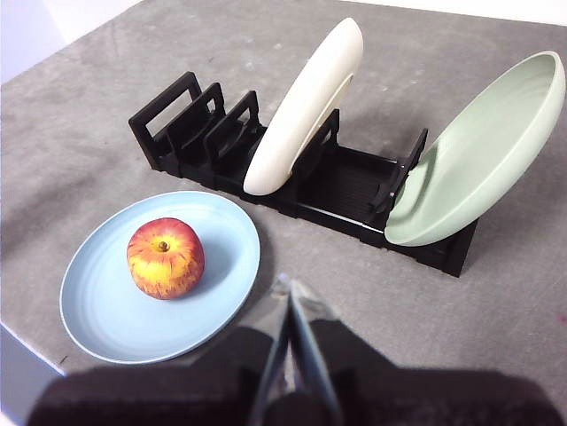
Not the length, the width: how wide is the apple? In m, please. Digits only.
0.066
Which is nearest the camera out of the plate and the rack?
plate
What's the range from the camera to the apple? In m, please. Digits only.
0.353
